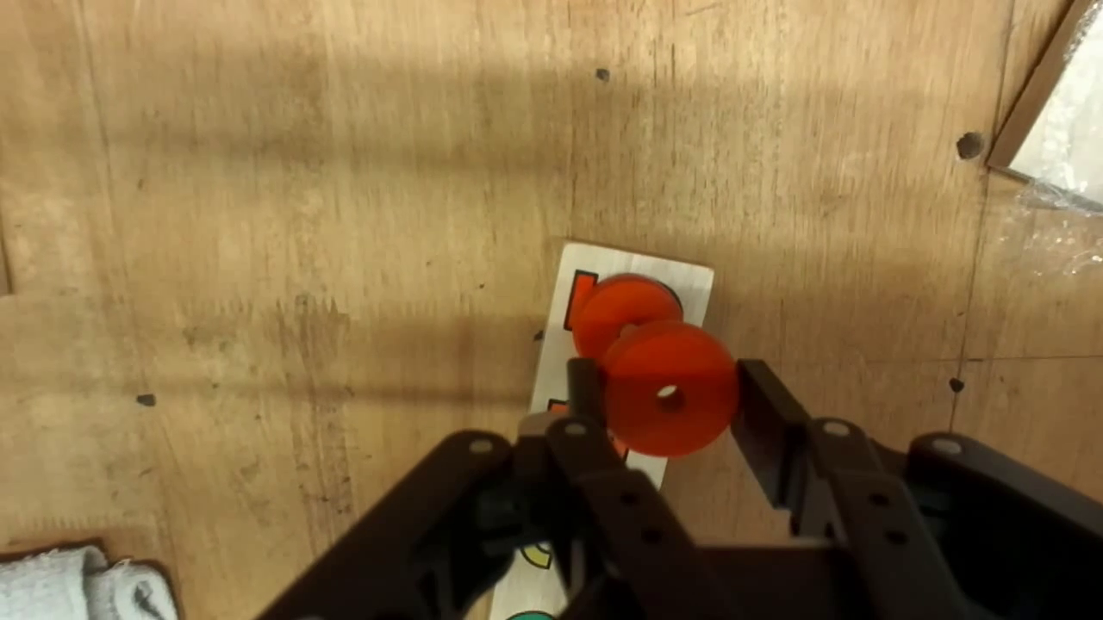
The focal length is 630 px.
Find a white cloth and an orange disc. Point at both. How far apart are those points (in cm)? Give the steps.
White cloth: pixel (59, 584), depth ≈ 22.5 cm
Orange disc: pixel (672, 390), depth ≈ 16.5 cm
Gap across the image ≈ 22.0 cm
Depth gap = 22.5 − 16.5 = 6.0 cm
Total distance = √(gap across the image² + depth gap²) = √(22.0² + 6.0²) = 22.8 cm
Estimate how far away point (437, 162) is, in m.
0.214
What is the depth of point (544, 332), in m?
0.230
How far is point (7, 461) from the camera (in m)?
0.230
